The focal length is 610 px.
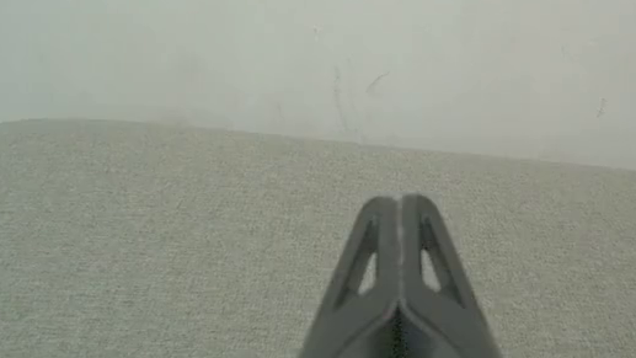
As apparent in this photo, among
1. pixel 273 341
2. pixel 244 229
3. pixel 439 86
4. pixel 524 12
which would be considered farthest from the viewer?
pixel 439 86

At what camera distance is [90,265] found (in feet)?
1.070

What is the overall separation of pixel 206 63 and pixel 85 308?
33.2cm

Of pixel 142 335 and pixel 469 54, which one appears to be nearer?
pixel 142 335

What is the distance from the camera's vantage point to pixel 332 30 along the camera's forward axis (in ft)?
1.817

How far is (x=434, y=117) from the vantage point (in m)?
0.594

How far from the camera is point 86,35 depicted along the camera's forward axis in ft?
1.922

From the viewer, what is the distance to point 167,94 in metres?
0.613

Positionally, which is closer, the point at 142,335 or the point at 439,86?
the point at 142,335

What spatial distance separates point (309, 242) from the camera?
1.107 feet

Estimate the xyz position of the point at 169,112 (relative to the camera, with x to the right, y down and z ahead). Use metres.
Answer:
(-0.144, -0.066, 0.624)

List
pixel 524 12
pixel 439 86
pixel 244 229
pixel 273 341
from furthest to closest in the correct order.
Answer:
pixel 439 86 > pixel 524 12 > pixel 244 229 > pixel 273 341

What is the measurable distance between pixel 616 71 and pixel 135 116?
0.472 m

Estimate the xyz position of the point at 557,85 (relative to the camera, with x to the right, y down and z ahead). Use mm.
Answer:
(231, -89, 558)

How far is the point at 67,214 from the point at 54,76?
11.67 inches

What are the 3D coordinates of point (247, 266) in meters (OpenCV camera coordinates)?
(-0.034, 0.044, 0.321)

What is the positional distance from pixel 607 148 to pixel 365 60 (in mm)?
266

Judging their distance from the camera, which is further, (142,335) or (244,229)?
(244,229)

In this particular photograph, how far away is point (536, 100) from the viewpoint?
569 millimetres

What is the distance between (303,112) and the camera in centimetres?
60.8

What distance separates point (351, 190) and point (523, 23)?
261mm

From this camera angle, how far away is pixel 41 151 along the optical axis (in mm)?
439

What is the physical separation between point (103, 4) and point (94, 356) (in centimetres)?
38.2
